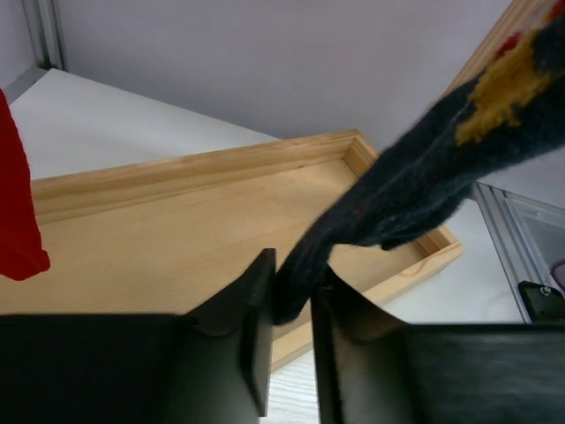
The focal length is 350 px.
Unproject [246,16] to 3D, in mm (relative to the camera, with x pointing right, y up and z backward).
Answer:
(-55, 266, -463)

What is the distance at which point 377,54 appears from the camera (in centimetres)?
48.8

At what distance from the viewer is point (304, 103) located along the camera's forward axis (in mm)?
549

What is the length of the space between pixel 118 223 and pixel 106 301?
0.281 ft

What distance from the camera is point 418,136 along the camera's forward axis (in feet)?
0.276

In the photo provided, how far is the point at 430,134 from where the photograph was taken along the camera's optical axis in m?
0.081

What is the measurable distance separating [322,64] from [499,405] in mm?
529

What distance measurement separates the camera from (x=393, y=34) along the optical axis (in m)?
0.468

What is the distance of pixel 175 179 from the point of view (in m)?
0.382

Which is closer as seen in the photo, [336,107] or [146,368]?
[146,368]

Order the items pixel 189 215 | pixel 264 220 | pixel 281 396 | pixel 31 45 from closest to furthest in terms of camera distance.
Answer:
pixel 281 396, pixel 189 215, pixel 264 220, pixel 31 45

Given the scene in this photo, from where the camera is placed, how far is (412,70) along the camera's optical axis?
500mm

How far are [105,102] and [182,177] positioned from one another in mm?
196

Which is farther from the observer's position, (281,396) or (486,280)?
(486,280)

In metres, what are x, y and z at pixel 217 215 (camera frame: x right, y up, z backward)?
(-0.081, -0.004, -0.402)

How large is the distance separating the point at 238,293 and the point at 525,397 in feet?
0.243

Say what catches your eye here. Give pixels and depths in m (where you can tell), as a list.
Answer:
- navy sock [416,185]: 0.078 m
- red sock [17,203]

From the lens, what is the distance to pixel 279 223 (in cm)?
42.6
